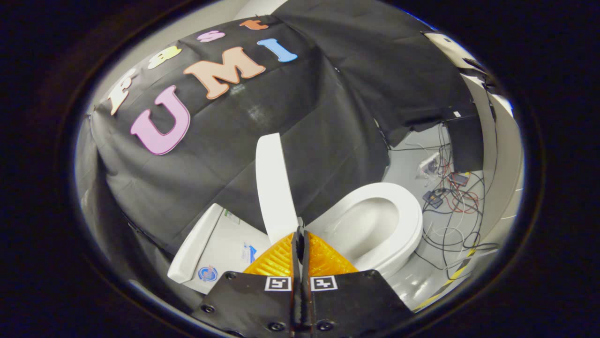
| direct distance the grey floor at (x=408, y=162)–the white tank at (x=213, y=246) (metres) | 1.246 |
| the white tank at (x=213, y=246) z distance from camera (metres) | 0.264 |
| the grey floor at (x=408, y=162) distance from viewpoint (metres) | 0.968 |
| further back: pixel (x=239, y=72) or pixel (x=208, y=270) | pixel (x=239, y=72) |
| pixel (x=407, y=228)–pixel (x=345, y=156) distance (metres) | 0.651 |
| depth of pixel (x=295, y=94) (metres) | 0.706 |
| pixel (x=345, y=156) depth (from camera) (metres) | 0.853 |
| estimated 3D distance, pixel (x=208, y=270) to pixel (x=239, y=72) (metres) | 0.837 |
